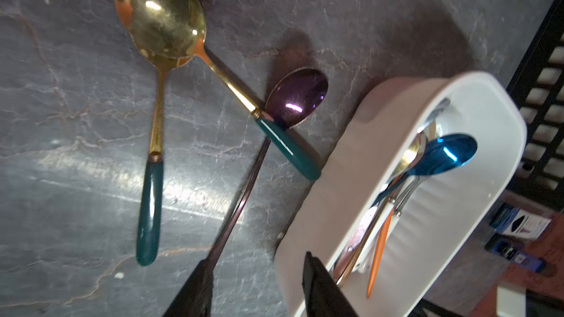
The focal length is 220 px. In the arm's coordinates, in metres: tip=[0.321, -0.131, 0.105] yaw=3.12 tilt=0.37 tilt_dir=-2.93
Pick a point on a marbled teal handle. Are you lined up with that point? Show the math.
Marbled teal handle: at (289, 147)
Where the gripper would land: (218, 167)
Error right in the picture ~ 0.054 m
Error up in the picture ~ 0.014 m
Picture right, in the arm's axes = (cos(yaw), sin(yaw)) = (cos(3.12), sin(3.12)) = (-1.000, 0.022)
Picture up, in the arm's axes = (-sin(yaw), cos(yaw)) = (-0.022, -1.000)
Move = error right * picture right + error up * picture up = 0.054 * (-1.000, 0.022) + 0.014 * (-0.022, -1.000) = (-0.054, -0.013) m
New position = tip + move = (0.321, -0.131) + (-0.054, -0.013) = (0.267, -0.144) m
Length of the move = sqrt((-0.054)**2 + (-0.013)**2) = 0.056 m
Lined up (within 0.02 m)? 0.056 >= 0.02, so no
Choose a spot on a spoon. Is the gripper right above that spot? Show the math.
Spoon: at (298, 94)
Where the gripper would land: (218, 167)
Error right in the picture ~ 0.054 m
Error up in the picture ~ 0.054 m
Picture right, in the arm's axes = (cos(yaw), sin(yaw)) = (cos(3.12), sin(3.12)) = (-1.000, 0.022)
Picture up, in the arm's axes = (-sin(yaw), cos(yaw)) = (-0.022, -1.000)
Move = error right * picture right + error up * picture up = 0.054 * (-1.000, 0.022) + 0.054 * (-0.022, -1.000) = (-0.055, -0.053) m
New position = tip + move = (0.321, -0.131) + (-0.055, -0.053) = (0.266, -0.184) m
Length of the move = sqrt((-0.055)**2 + (-0.053)**2) = 0.076 m
Lined up (within 0.02 m)? 0.076 >= 0.02, so no
